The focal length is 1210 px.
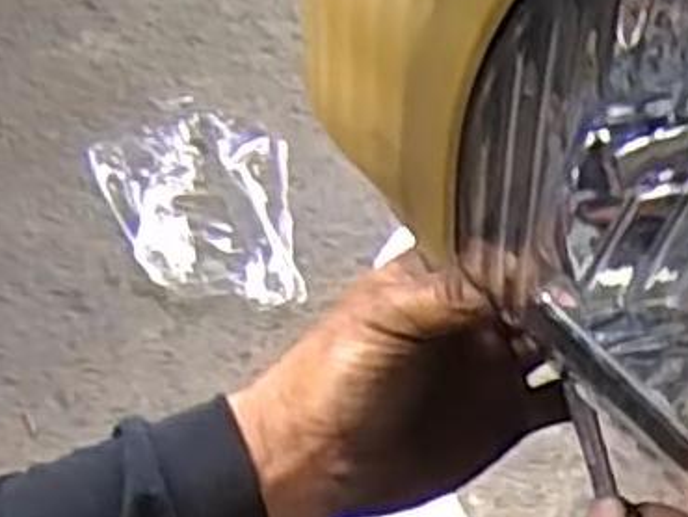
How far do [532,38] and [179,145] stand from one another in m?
0.95

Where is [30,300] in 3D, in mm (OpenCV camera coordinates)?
(-283, 38, 1085)

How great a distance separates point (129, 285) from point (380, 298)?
701 mm

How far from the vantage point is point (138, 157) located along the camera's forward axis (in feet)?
3.93

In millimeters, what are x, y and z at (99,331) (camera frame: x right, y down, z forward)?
(-216, 65, 1063)

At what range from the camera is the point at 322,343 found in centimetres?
43.5

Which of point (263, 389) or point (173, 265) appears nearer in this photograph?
point (263, 389)

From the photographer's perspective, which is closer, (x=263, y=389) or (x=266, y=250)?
(x=263, y=389)

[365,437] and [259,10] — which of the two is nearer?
[365,437]

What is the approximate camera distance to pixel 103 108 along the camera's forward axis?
1.23m

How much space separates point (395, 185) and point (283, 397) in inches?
4.50

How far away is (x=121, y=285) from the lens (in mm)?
1098

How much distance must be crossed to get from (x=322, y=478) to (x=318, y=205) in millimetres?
751

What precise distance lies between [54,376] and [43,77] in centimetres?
37.9

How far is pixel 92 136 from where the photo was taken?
121.0 cm

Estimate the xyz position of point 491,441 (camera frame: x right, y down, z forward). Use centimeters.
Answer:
(5.8, 7.2, 47.6)

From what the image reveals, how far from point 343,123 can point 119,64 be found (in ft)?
3.20

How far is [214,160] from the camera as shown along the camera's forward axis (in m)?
1.19

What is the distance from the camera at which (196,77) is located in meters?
1.28

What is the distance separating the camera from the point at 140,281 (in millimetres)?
1098

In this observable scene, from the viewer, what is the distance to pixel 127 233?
1.13 metres

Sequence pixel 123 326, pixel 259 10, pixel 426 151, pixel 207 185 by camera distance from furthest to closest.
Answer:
1. pixel 259 10
2. pixel 207 185
3. pixel 123 326
4. pixel 426 151

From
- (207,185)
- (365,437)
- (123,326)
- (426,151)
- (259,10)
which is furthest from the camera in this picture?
(259,10)
